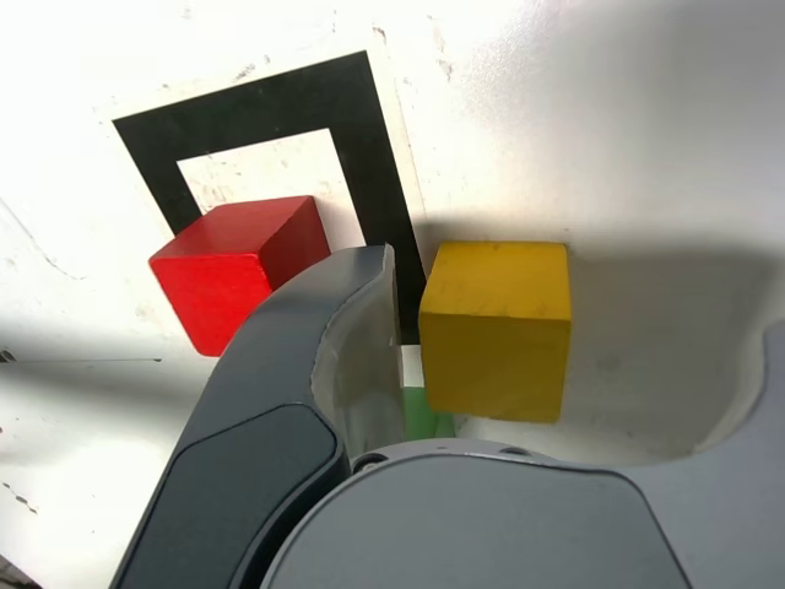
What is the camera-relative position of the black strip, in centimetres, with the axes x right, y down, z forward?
(-1.7, -6.0, 14.3)
